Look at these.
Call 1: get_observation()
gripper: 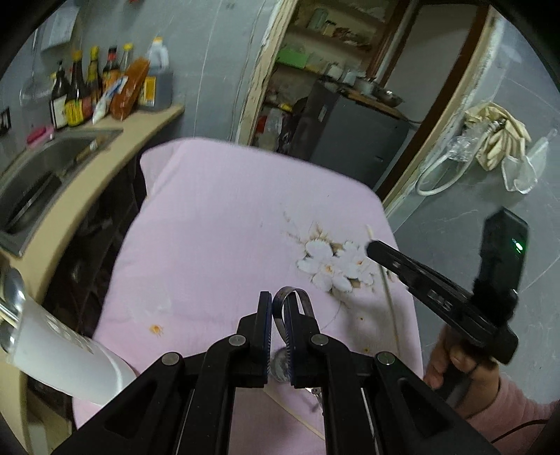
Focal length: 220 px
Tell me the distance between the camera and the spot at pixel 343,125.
Depth: 94.5 cm.
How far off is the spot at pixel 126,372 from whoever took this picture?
Around 14.4 cm.
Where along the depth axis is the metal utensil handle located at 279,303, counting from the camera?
The camera is 11.8 cm from the metal utensil handle located at 279,303.
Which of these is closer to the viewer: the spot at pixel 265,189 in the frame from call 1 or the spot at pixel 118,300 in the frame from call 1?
the spot at pixel 118,300 in the frame from call 1
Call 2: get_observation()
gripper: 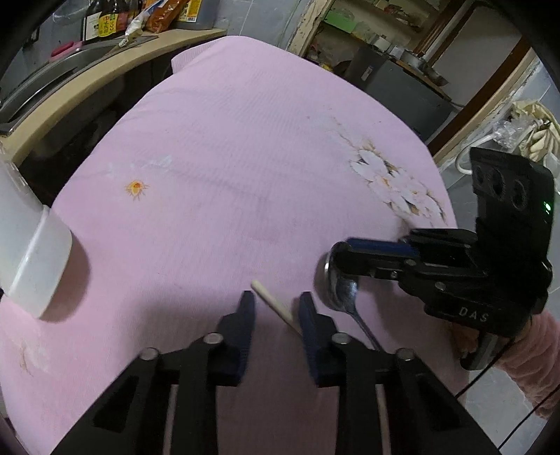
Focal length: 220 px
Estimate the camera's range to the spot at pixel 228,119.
Roughly 18.5 cm from the viewpoint.
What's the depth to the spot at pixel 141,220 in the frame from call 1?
I'd estimate 28.0 cm.
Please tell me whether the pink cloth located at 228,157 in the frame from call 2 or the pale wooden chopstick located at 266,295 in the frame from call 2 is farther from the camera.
Looks like the pink cloth.
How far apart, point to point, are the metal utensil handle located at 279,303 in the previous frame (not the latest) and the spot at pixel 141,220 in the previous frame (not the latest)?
The distance is about 27.0 cm.
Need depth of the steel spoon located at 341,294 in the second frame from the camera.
13.4 cm.
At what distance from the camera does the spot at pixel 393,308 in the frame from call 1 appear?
That's 31.3 cm.
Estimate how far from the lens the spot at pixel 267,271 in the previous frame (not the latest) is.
Somewhere near 30.0 cm.
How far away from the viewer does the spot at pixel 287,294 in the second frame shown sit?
Looks like 12.9 cm.
